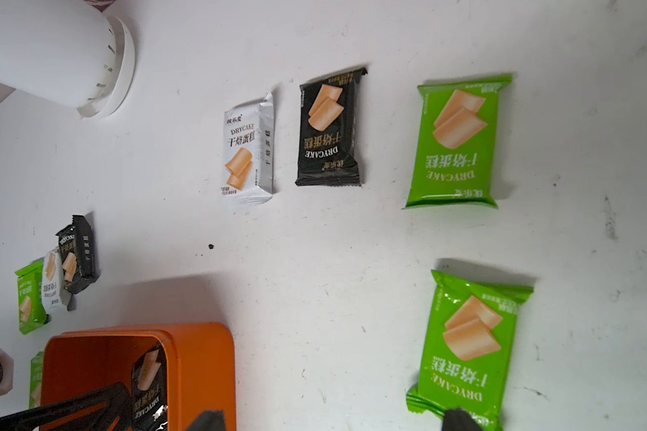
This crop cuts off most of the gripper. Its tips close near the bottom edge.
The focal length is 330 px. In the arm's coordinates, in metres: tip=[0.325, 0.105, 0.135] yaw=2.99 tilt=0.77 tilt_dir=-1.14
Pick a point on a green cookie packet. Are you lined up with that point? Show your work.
Green cookie packet: at (468, 348)
Spot straight below the gripper: (423, 360)
Error right in the picture ≈ 0.025 m
Error up in the picture ≈ 0.009 m
Picture right, in the arm's axes = (cos(yaw), sin(yaw)) = (cos(2.99), sin(2.99)) = (-0.989, 0.151)
Picture up, in the arm's axes = (-sin(yaw), cos(yaw)) = (-0.151, -0.989)
Move = error right × picture right + error up × picture up = 0.025 × (-0.989, 0.151) + 0.009 × (-0.151, -0.989) = (-0.026, -0.005) m
New position = tip + move = (0.325, 0.105) + (-0.026, -0.005) = (0.299, 0.100) m
Length of the move = √((-0.026)² + (-0.005)²) = 0.026 m
Lined up (within 0.02 m)? 0.026 ≥ 0.02, so no
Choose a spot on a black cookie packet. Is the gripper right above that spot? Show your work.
Black cookie packet: at (149, 400)
Spot straight below the gripper: (423, 360)
Error right in the picture ≈ -0.213 m
Error up in the picture ≈ -0.045 m
Picture right, in the arm's axes = (cos(yaw), sin(yaw)) = (cos(2.99), sin(2.99)) = (-0.989, 0.151)
Picture up, in the arm's axes = (-sin(yaw), cos(yaw)) = (-0.151, -0.989)
Move = error right × picture right + error up × picture up = -0.213 × (-0.989, 0.151) + (-0.045) × (-0.151, -0.989) = (0.217, 0.012) m
New position = tip + move = (0.325, 0.105) + (0.217, 0.012) = (0.542, 0.117) m
Length of the move = √(0.217² + 0.012²) = 0.217 m
Lined up (within 0.02 m)? 0.217 ≥ 0.02, so no
